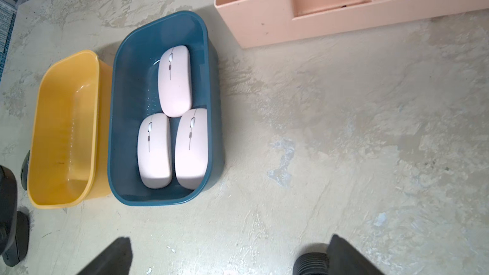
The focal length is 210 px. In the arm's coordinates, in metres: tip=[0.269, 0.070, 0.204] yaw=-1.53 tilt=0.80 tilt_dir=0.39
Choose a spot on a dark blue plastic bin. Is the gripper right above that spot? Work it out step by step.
Dark blue plastic bin: at (180, 29)
Going straight down, the gripper lands at: (280, 220)
Gap right in the picture ≈ -0.128 m
Gap up in the picture ≈ 0.254 m
Picture right, in the arm's axes = (cos(yaw), sin(yaw)) = (cos(-1.53), sin(-1.53)) = (0.041, -0.999)
Picture up, in the arm's axes = (-sin(yaw), cos(yaw)) = (0.999, 0.041)
Move = gap right * picture right + gap up * picture up = -0.128 * (0.041, -0.999) + 0.254 * (0.999, 0.041) = (0.248, 0.138) m
New position = tip + move = (0.269, 0.070) + (0.248, 0.138) = (0.517, 0.208) m
Length of the move = sqrt(0.248^2 + 0.138^2) = 0.284 m
Lined up (within 0.02 m)? 0.284 >= 0.02, so no
